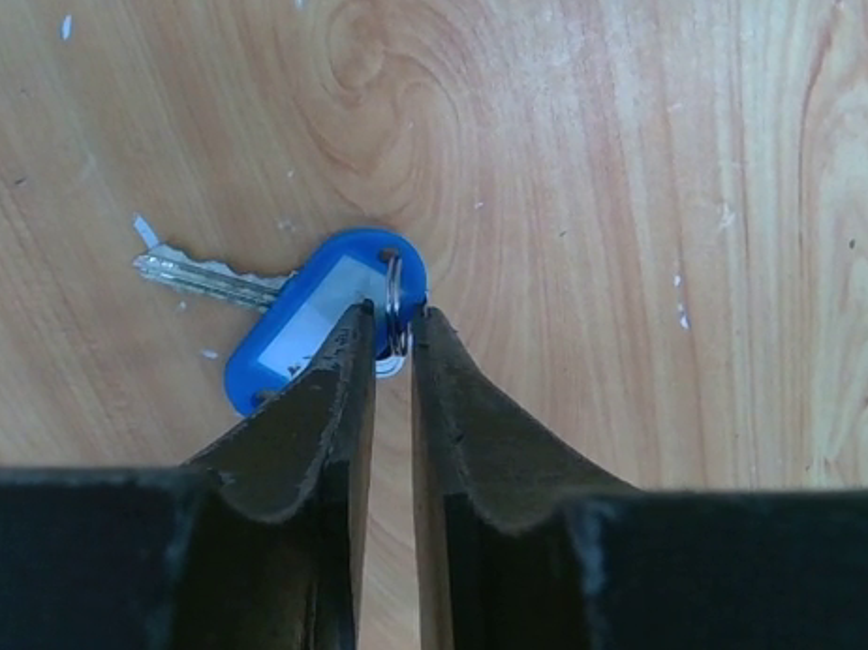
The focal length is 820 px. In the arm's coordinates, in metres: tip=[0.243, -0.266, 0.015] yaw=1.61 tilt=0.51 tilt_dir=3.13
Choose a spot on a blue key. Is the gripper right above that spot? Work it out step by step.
Blue key: pixel (339, 278)
Going straight down, the gripper lands at: (393, 304)
Gap right in the picture ≈ -0.011 m
Gap up in the picture ≈ 0.007 m
Picture right, in the arm's axes = (cos(yaw), sin(yaw)) = (cos(1.61), sin(1.61)) = (-0.039, 0.999)
Picture up, in the arm's axes = (-sin(yaw), cos(yaw)) = (-0.999, -0.039)
Move = gap right × picture right + gap up × picture up = -0.011 × (-0.039, 0.999) + 0.007 × (-0.999, -0.039) = (-0.007, -0.011) m
Goal = tip + move = (0.243, -0.266) + (-0.007, -0.011) = (0.236, -0.277) m
Length of the move = √((-0.007)² + (-0.011)²) = 0.013 m
Lined up (within 0.02 m)? 0.013 < 0.02, so yes
